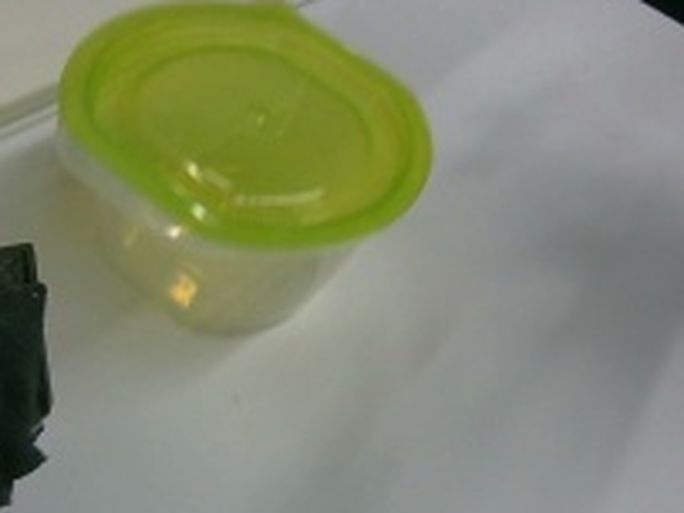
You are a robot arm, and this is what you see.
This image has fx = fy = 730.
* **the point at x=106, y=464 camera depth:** 192 millimeters
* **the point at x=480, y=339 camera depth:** 261 millimeters
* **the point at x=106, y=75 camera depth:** 200 millimeters
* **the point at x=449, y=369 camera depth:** 248 millimeters
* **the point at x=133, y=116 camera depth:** 197 millimeters
